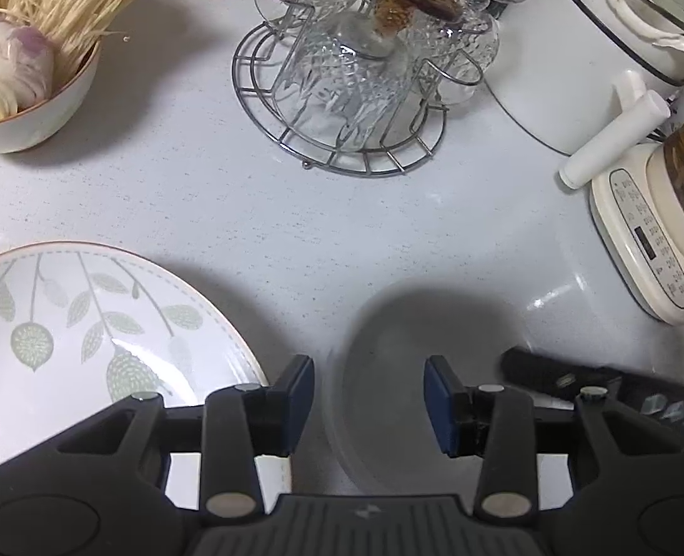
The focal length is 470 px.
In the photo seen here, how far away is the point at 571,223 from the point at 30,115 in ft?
1.30

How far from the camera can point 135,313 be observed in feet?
0.65

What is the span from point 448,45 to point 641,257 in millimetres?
236

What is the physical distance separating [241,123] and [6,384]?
0.712 feet

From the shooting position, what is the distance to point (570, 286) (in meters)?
0.34

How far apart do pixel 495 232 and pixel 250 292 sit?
0.18 m

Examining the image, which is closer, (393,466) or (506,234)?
(393,466)

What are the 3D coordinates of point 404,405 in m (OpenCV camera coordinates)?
(0.035, 0.073, 0.262)

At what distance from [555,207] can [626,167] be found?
96 mm

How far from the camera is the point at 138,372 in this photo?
199 millimetres

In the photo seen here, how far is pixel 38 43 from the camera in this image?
0.17m

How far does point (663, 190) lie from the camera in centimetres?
35.6

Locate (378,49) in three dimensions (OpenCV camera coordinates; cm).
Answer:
(1.9, -12.2, 23.0)

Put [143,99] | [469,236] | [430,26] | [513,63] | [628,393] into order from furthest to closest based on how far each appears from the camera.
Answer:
[513,63]
[469,236]
[143,99]
[430,26]
[628,393]

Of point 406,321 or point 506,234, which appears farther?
point 506,234

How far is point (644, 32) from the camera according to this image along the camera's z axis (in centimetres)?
25.6

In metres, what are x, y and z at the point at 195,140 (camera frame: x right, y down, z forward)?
(-0.095, -0.087, 0.283)

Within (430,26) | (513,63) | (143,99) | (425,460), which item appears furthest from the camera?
(513,63)

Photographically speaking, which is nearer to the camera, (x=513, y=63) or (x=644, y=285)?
(x=644, y=285)

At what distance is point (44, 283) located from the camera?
18.3 centimetres

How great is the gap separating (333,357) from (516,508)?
203 millimetres

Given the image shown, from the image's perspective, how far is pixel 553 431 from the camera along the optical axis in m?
0.09

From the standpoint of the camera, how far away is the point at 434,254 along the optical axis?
30.7cm
